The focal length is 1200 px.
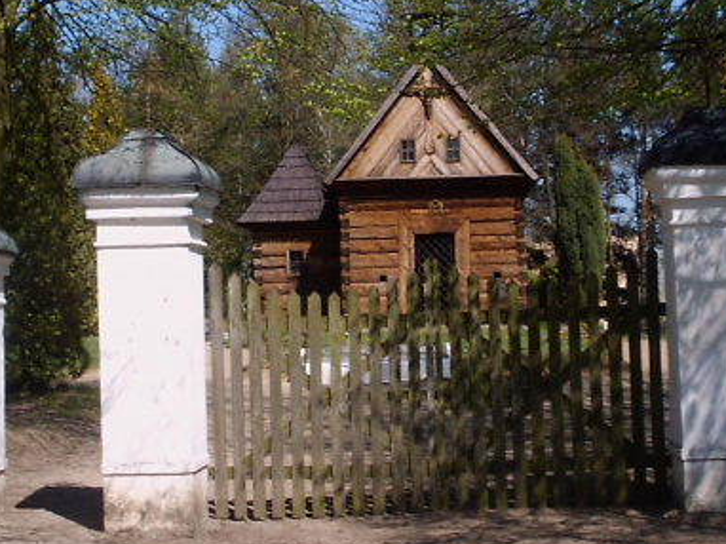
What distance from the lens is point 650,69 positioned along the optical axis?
12119mm

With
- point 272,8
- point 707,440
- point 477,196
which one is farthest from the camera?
point 477,196

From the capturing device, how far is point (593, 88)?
42.1ft

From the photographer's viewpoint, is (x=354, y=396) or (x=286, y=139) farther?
(x=286, y=139)

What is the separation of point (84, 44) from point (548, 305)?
8414 mm

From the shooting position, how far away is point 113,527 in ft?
25.7

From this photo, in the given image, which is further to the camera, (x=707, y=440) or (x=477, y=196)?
(x=477, y=196)

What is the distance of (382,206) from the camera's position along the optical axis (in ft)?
80.8

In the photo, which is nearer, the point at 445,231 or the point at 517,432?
the point at 517,432

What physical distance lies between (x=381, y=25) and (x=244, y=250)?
1142 inches

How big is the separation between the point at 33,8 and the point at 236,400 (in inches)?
292

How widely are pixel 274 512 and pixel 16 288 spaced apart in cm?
1101

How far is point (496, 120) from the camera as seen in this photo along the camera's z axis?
50.7 feet

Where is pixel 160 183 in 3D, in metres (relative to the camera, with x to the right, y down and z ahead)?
(-1.30, -0.57, 7.70)

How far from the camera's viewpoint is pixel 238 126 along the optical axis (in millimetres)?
37024

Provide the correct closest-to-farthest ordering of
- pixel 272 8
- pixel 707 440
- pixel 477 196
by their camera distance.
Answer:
pixel 707 440 → pixel 272 8 → pixel 477 196

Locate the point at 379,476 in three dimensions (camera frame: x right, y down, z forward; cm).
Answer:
(11, 136, 807)

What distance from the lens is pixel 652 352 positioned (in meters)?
7.96

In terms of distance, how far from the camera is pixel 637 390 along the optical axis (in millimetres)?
7887

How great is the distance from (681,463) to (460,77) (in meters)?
8.15

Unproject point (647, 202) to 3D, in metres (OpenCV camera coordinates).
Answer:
(10.27, -2.50, 42.87)

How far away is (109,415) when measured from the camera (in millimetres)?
7798

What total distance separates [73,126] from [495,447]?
13033mm
